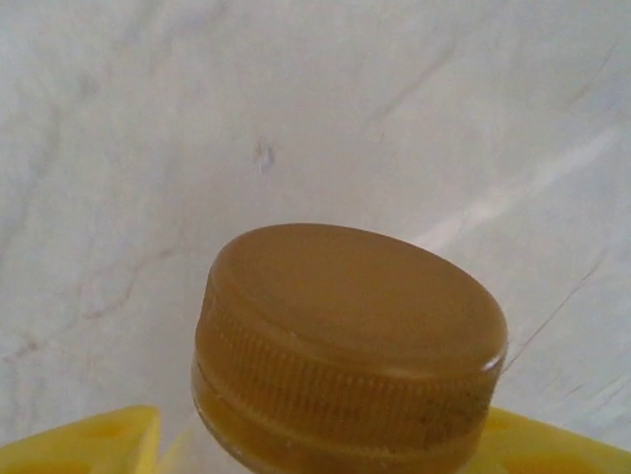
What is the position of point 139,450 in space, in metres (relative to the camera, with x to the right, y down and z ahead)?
(-0.025, 0.030, 0.072)

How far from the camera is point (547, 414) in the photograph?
0.574 ft

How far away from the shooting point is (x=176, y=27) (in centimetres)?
12.8

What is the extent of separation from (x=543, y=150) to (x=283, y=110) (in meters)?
0.07

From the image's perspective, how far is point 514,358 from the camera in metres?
0.17

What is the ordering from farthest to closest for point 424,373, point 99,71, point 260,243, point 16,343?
point 16,343 → point 99,71 → point 260,243 → point 424,373

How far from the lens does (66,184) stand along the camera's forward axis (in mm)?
137

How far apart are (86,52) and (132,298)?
0.07 meters

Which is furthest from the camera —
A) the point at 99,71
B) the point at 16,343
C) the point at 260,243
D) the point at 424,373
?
the point at 16,343

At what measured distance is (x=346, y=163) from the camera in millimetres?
143

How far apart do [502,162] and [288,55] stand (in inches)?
2.57

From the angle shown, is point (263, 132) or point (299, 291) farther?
point (263, 132)

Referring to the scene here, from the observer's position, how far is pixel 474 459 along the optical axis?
7.0 cm

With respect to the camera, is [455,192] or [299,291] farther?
[455,192]

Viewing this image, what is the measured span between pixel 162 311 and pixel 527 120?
0.378ft

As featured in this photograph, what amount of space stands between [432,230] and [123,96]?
92mm

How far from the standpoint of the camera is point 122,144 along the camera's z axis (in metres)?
0.14

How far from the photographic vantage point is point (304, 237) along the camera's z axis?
82 millimetres

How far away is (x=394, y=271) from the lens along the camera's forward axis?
0.251ft

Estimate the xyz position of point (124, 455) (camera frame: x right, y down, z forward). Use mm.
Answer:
(-25, 29, 68)

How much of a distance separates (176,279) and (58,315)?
37mm

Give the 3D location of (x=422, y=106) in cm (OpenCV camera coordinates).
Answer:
(2.8, -3.5, 14.0)

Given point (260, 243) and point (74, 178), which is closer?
point (260, 243)
